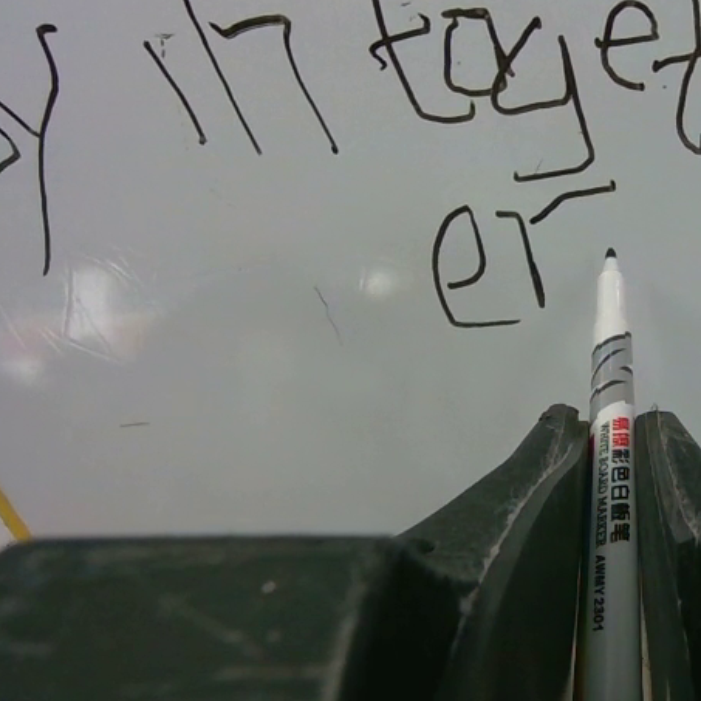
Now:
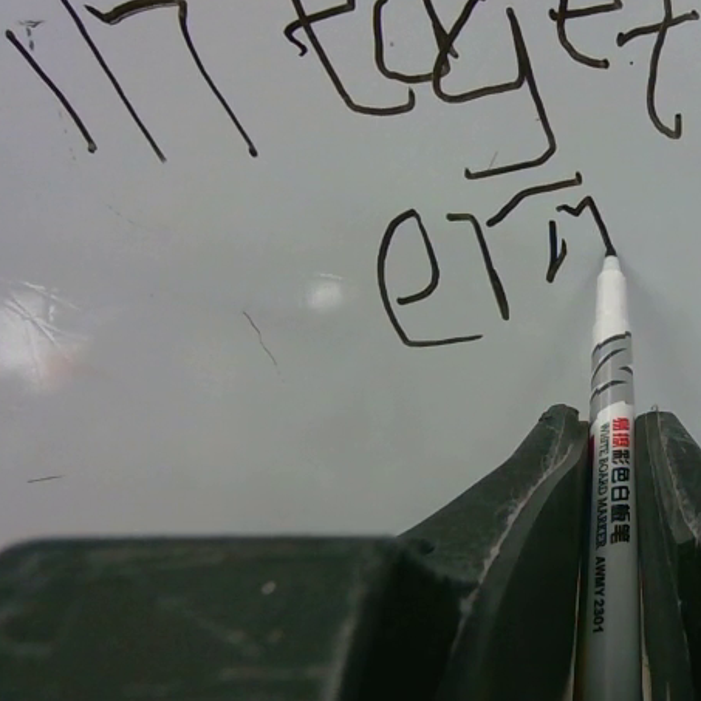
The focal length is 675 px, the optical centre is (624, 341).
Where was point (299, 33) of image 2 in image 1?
[381, 50]
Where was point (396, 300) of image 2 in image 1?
[447, 285]
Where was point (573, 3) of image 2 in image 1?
[616, 34]
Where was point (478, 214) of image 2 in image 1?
[523, 212]
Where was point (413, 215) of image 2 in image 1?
[467, 211]
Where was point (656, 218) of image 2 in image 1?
[680, 223]
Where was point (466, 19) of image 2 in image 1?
[523, 44]
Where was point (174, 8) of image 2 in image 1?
[280, 27]
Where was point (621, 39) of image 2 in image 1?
[656, 66]
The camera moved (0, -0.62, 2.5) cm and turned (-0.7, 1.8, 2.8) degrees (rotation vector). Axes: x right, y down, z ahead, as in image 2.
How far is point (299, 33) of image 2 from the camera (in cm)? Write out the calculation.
Same point in image 1: (381, 50)
Lens distortion: small
With the camera's turn undone = (381, 50) rotated by (0.7, -1.8, -2.8) degrees = (341, 50)
Disparity in x = 341 - 299 = 42 px
Pixels from centre = 341 - 624 = -283 px
Depth = (focal length * move right - pixels from centre * move ahead) / disparity = (675 * 0 - (-283) * 2.5) / 42 = (0 - (-707.5)) / 42 = 707.5 / 42 = 16.8 cm
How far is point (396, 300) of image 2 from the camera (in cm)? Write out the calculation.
Same point in image 1: (447, 285)
Lens distortion: small
With the camera's turn undone = (447, 285) rotated by (0.7, -1.8, -2.8) degrees = (421, 285)
Disparity in x = 421 - 396 = 25 px
Pixels from centre = 421 - 624 = -203 px
Depth = (focal length * move right - pixels from centre * move ahead) / disparity = (675 * 0 - (-203) * 2.5) / 25 = (0 - (-507.5)) / 25 = 507.5 / 25 = 20.3 cm
